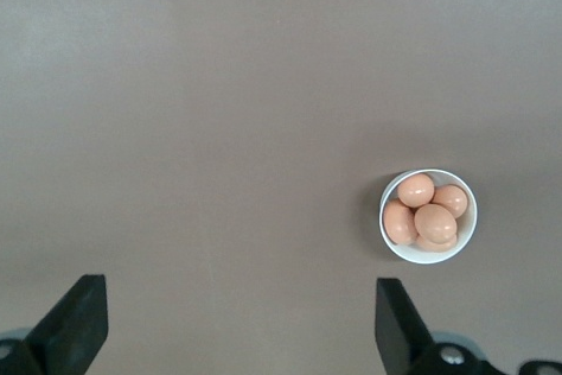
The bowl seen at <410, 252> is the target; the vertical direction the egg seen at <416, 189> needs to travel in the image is down.
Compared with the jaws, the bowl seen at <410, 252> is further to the right in the image.
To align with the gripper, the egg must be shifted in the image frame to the left.
